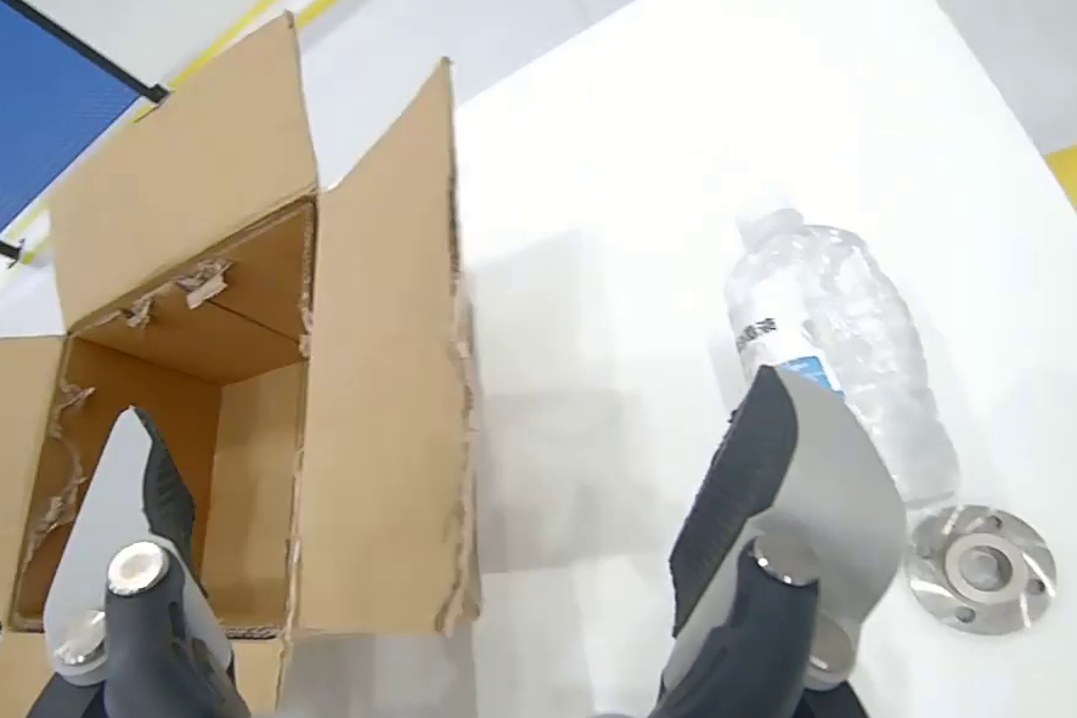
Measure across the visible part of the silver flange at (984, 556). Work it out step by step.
Actual span ≈ 5.5 cm
Edge pixels: (967, 632), (996, 509)
Span in pixels = sqrt((996 - 967)^2 + (632 - 509)^2) = 126 px
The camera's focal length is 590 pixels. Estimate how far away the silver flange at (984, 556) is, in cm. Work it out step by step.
Depth = focal length * actual span / span in pixels = 590 * 5.5 / 126 = 25.8 cm
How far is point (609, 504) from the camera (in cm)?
35.7
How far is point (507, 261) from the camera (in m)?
0.45
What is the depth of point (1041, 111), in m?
0.76
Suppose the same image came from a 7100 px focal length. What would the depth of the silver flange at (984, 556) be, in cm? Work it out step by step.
Depth = focal length * actual span / span in pixels = 7100 * 5.5 / 126 = 309.9 cm
